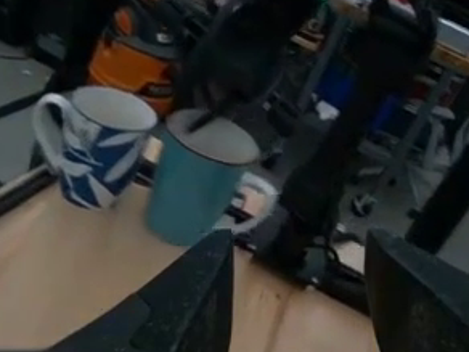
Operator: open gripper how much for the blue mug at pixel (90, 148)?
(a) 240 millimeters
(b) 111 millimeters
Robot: b
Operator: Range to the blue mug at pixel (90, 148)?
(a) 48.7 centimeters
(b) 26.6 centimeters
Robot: a
